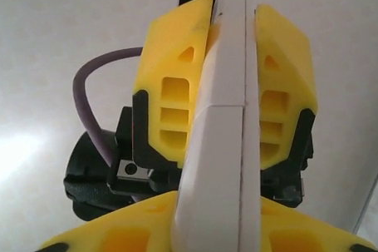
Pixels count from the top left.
Distance from the fingertips to the remote at 222,157: 1.4 inches.
